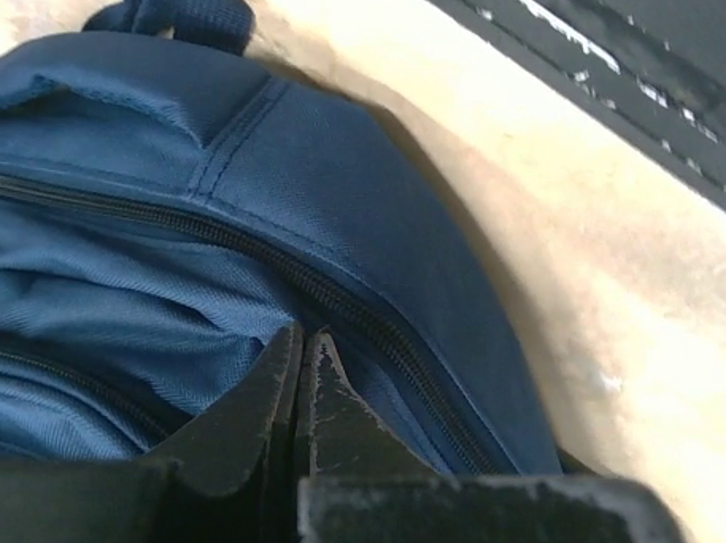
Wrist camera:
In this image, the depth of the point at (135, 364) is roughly 16.1 centimetres.
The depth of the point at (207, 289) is 15.7 centimetres.
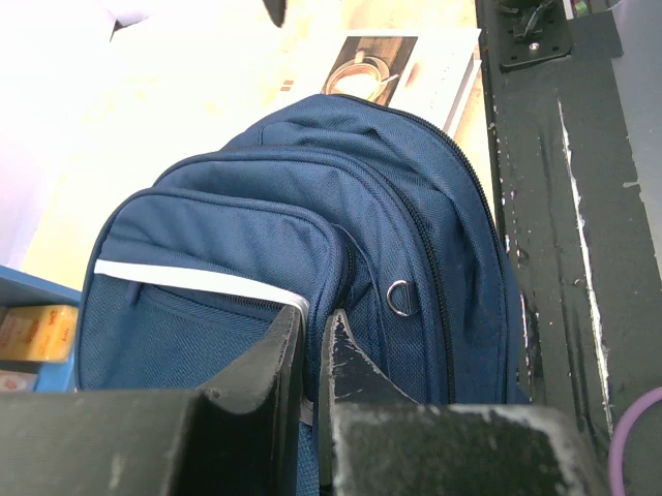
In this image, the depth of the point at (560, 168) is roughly 37.6 centimetres.
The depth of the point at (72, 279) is 57.0 centimetres.
